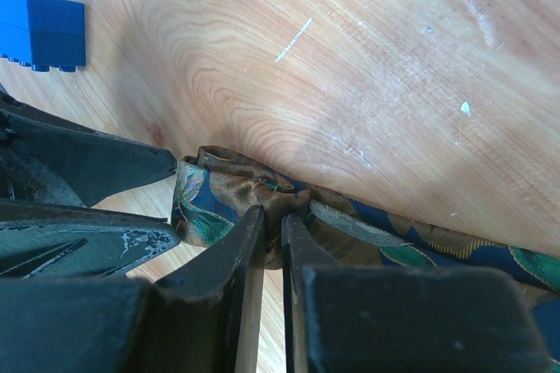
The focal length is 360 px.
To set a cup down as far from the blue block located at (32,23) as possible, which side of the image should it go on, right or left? right
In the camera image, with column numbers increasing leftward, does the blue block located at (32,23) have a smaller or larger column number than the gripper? larger
